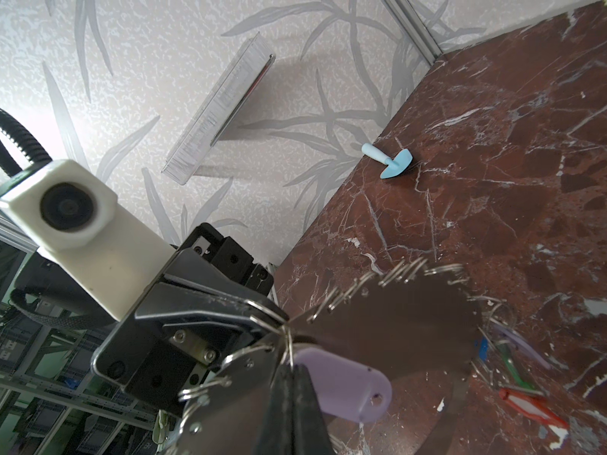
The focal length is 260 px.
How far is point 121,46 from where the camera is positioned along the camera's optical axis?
0.567 meters

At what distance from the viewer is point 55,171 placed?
0.105m

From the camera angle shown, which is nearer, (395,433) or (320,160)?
(395,433)

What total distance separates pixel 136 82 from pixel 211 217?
357 millimetres

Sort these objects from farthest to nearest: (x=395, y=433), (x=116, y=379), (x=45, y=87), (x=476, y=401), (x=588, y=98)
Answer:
(x=45, y=87) → (x=588, y=98) → (x=395, y=433) → (x=476, y=401) → (x=116, y=379)

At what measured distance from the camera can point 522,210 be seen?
31.6 cm

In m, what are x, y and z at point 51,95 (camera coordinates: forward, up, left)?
(0.561, 0.287, 0.586)

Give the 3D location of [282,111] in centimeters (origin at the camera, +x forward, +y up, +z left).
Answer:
(69.5, 29.5, 6.0)

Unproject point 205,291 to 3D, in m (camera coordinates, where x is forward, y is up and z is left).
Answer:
(0.122, -0.029, 0.048)

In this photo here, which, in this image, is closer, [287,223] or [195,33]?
[195,33]

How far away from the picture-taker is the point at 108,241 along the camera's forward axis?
0.134 meters

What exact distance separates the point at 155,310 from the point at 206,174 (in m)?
0.635

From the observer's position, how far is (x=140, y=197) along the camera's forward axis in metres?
0.678

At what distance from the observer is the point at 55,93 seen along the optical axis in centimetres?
56.3

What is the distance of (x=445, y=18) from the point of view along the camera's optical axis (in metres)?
0.630

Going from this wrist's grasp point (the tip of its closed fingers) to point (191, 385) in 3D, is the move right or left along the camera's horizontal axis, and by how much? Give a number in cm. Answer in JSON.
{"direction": "left", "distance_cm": 6.1}

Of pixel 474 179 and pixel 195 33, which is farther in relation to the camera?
pixel 195 33

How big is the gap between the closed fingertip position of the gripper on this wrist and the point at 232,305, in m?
0.034

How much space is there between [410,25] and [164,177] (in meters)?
0.745

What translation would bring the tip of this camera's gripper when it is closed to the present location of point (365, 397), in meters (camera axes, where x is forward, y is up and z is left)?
(0.023, -0.020, -0.034)

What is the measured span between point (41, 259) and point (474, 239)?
1.425 ft

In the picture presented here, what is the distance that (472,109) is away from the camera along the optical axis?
47.5 centimetres

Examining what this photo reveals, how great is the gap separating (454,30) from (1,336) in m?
3.103

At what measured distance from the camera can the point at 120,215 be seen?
13.9 centimetres

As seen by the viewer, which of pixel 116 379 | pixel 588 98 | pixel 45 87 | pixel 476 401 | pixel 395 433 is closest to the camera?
pixel 116 379

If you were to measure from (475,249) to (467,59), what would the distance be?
1.486 ft

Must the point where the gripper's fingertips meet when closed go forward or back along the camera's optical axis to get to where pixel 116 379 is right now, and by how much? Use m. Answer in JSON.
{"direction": "forward", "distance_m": 0.027}
